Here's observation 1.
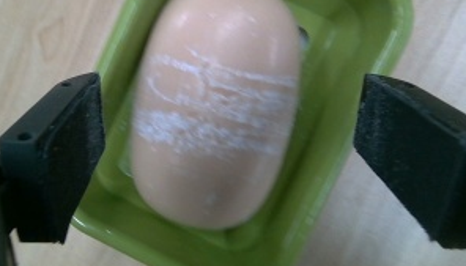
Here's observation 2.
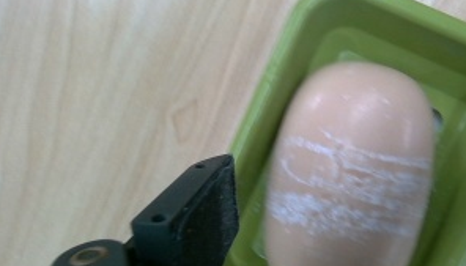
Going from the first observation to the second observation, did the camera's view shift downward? no
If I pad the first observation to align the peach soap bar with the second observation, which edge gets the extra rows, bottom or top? top
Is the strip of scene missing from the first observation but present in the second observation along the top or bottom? top
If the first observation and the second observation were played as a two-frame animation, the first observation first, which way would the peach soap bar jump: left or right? right
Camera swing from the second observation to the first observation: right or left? right
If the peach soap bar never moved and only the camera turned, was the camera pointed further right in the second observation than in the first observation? no
